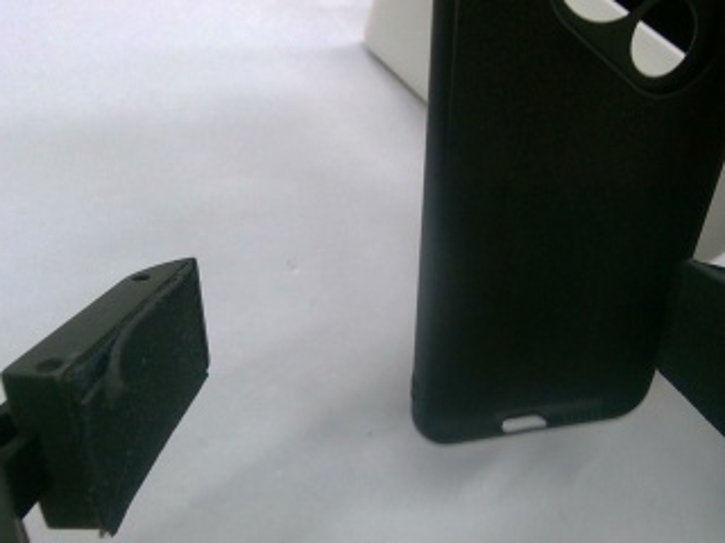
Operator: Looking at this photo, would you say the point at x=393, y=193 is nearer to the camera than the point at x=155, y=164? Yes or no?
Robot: no
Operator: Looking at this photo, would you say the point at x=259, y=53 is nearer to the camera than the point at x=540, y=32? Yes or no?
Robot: no
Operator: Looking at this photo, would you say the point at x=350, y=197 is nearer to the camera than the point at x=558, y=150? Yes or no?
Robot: no
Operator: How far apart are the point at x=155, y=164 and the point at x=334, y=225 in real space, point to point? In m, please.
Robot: Going straight from the point at x=155, y=164 to the point at x=334, y=225 covers 0.084 meters.
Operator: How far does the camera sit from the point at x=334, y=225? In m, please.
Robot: The point at x=334, y=225 is at a depth of 0.237 meters.
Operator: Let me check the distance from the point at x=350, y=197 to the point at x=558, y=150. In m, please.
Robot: The point at x=350, y=197 and the point at x=558, y=150 are 0.147 meters apart.
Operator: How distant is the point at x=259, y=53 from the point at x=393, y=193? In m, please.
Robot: The vector from the point at x=393, y=193 to the point at x=259, y=53 has a length of 0.127 meters.
